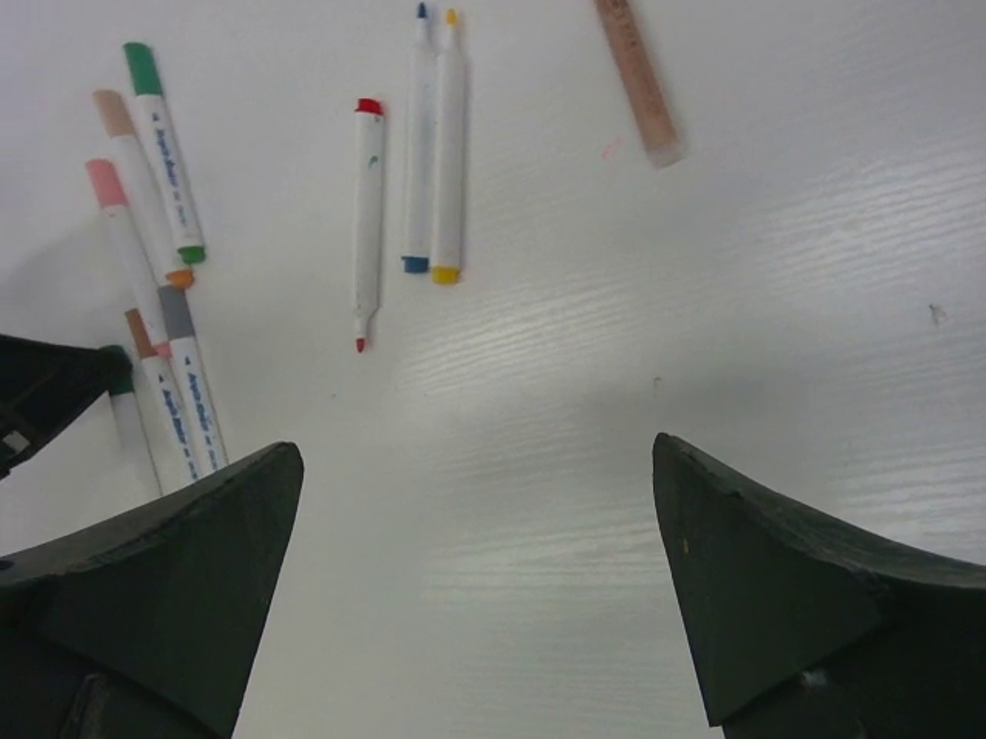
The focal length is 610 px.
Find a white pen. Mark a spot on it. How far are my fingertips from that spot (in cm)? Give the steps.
Where the fingertips would meet: at (474, 452), depth ≈ 14.9 cm
White pen: at (367, 222), depth ≈ 27.3 cm
Ahead = object depth − fingertip depth = 27.3 − 14.9 = 12.4 cm
Right of the fingertips ≈ -5.2 cm
Down from the fingertips ≈ -8.7 cm
Total distance = √(ahead² + right² + down²) = √(12.4² + (-5.2)² + (-8.7)²) = 16.0 cm
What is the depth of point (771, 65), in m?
0.205
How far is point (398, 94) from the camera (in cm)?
26.5
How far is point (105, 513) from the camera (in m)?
0.381
